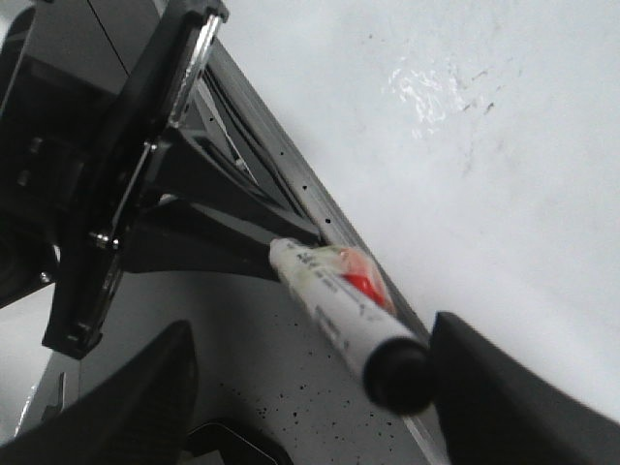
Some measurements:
Between the spot at pixel (257, 86) and the spot at pixel (267, 380), the one more in the foreground is the spot at pixel (257, 86).
The segment joining the spot at pixel (588, 292) and the spot at pixel (313, 37) has a length of 21.6 cm.
Of the spot at pixel (588, 292) and the spot at pixel (508, 438), the more distant from the viewpoint is the spot at pixel (588, 292).
In this photo, of the spot at pixel (190, 380) and the spot at pixel (526, 155), the more distant one is the spot at pixel (526, 155).
Looking through the camera, the spot at pixel (313, 37) is about 30.6 cm away.
